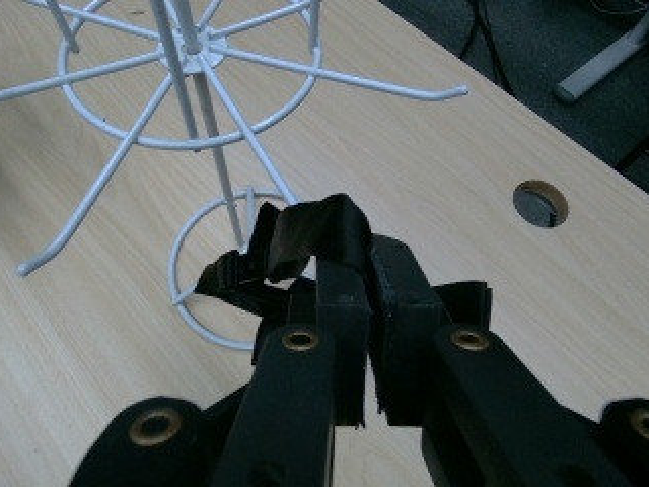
**Work out which of the strap @ (303, 244) and point (167, 49) is closer to the camera.**
The strap @ (303, 244)

**Give the depth of point (607, 266) relative to the camera. I need it in centimetres.**
37.2 cm

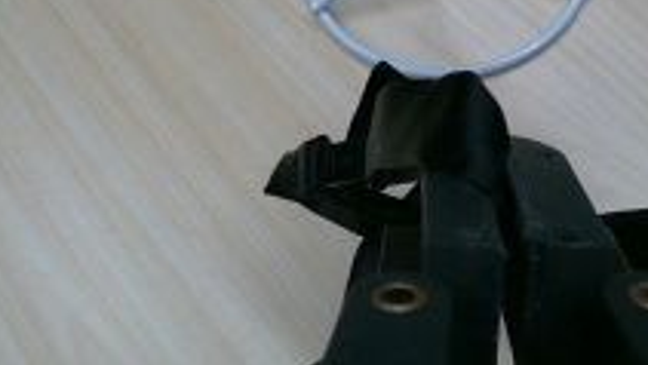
**Work out which of point (164, 53) and point (646, 87) is closer to the camera.**
Point (646, 87)

**Give the depth of point (96, 225) relative to the camera. I need it in centimetres.**
29.4 cm

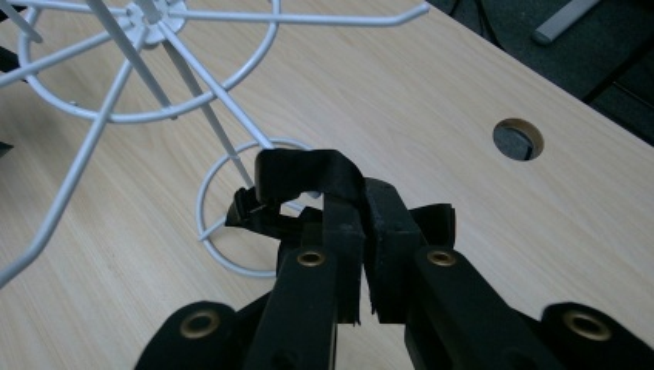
**Work out which of point (423, 20) and point (562, 122) is closer to the camera.**
Point (562, 122)

**Give the depth of point (480, 134) relative to the camera. I need it in centimetres.**
34.1 cm

